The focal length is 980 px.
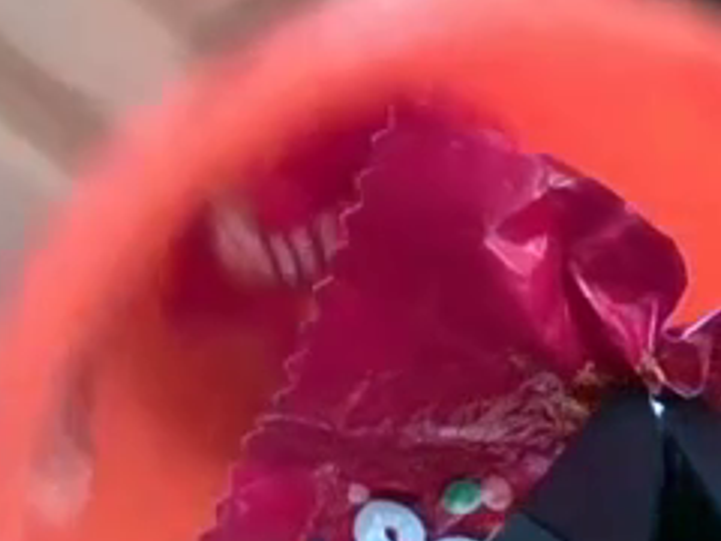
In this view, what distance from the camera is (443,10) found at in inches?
5.34

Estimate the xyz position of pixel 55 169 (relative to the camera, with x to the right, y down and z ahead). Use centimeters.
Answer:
(-7.3, -2.5, 26.4)

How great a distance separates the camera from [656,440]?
0.283 feet

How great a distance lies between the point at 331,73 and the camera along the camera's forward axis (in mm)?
135

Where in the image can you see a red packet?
(491,371)

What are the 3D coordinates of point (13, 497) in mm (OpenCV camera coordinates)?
(-45, 31, 145)

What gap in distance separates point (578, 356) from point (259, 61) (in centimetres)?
6.1

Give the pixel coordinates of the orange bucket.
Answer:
[106,293]

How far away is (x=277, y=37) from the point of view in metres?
0.14

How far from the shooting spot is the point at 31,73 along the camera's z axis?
25.6 cm

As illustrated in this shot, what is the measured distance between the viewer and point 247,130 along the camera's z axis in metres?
0.14

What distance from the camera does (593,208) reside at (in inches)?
4.26

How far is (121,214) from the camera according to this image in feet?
0.44

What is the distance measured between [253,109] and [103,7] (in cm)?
13.6
